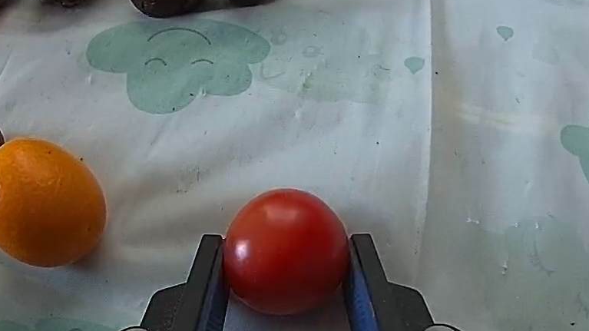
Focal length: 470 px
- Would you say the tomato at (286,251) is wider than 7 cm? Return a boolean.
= False
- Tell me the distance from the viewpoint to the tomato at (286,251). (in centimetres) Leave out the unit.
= 10.3
